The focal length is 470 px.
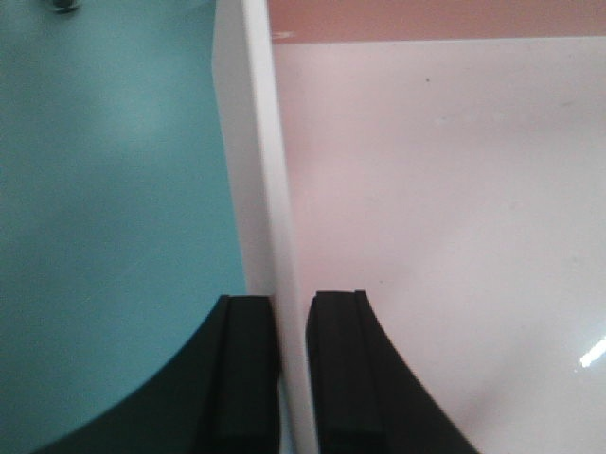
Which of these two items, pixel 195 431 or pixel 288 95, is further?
pixel 288 95

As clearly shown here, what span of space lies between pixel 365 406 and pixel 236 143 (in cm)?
12.3

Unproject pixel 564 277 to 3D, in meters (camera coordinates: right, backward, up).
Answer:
(0.135, -0.233, -0.036)

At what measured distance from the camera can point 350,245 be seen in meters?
0.219

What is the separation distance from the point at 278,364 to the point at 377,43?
0.183 meters

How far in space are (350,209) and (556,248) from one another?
0.344ft

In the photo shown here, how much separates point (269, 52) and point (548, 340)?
7.98 inches

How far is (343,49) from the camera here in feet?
0.756

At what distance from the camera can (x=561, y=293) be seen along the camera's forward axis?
232 mm

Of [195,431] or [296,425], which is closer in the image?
[195,431]

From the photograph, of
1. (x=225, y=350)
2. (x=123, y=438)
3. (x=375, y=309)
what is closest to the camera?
(x=123, y=438)

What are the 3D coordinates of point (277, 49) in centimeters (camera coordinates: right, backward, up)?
(-0.7, -22.3, 7.4)

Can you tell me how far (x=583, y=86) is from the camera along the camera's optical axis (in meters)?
0.231

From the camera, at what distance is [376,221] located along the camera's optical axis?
22.3cm

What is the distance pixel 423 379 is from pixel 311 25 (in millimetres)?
168

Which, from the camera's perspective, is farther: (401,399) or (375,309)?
(375,309)

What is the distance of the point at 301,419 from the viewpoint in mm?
105

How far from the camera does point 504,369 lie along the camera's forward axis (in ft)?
0.729

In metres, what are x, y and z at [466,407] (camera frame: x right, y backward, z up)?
(0.078, -0.209, -0.090)

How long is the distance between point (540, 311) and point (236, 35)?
0.645ft

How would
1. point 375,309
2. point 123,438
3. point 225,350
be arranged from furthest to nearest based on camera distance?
1. point 375,309
2. point 225,350
3. point 123,438

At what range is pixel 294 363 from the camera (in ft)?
0.332

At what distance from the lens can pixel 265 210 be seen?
115 mm
